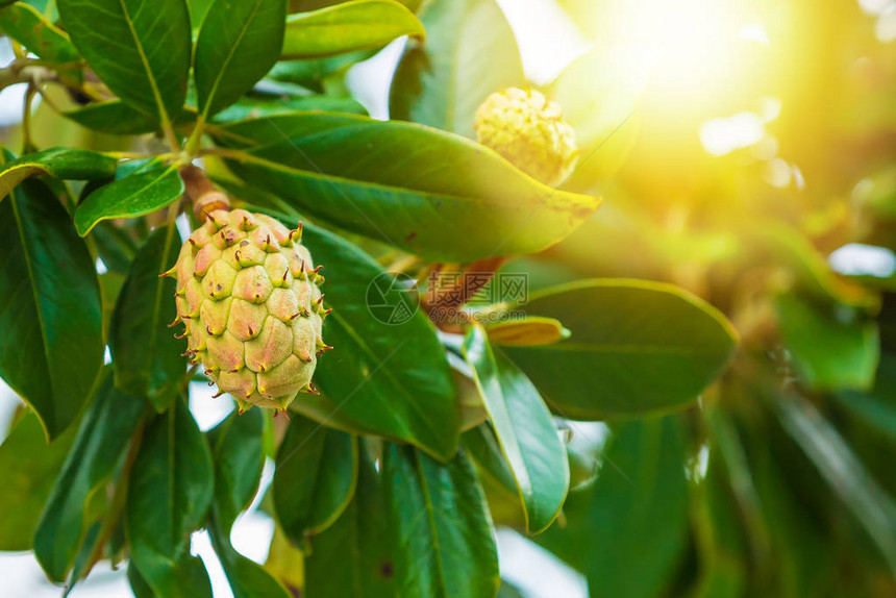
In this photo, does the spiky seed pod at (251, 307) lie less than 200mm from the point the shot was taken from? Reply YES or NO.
NO
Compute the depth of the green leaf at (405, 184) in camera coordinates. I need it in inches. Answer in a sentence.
The green leaf at (405, 184) has a depth from the camera of 18.7in.
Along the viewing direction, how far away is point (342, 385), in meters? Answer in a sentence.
The depth of point (342, 385) is 0.480m.
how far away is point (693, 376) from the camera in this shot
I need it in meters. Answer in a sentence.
Along the camera's viewing axis, point (693, 376) is 0.583m out.
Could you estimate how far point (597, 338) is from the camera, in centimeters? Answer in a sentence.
The distance between the lens and point (597, 338) is 57.9cm.
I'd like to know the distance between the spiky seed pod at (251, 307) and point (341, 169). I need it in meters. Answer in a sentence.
Measured point to point, the spiky seed pod at (251, 307) and point (341, 169) are 0.096m apart.
